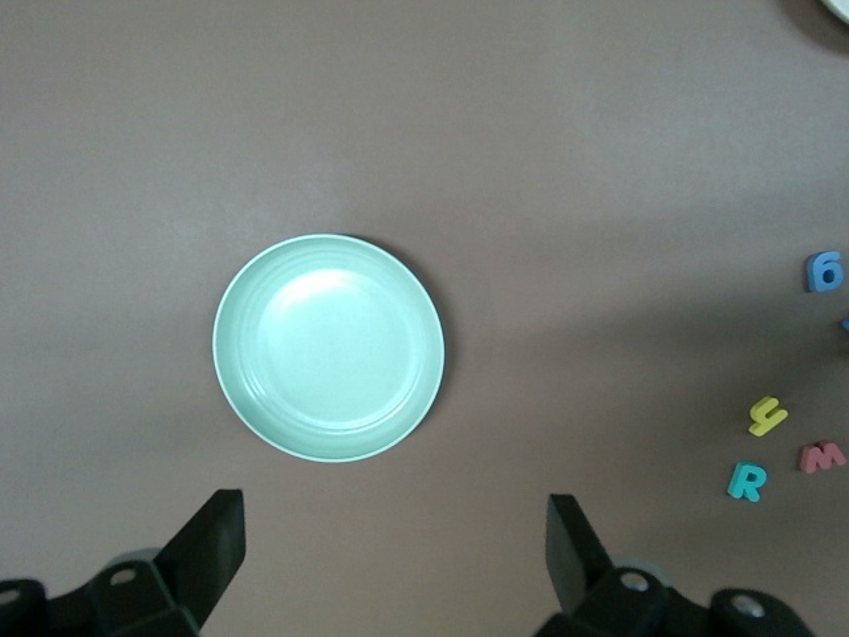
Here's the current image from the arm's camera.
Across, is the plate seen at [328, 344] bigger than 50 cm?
no
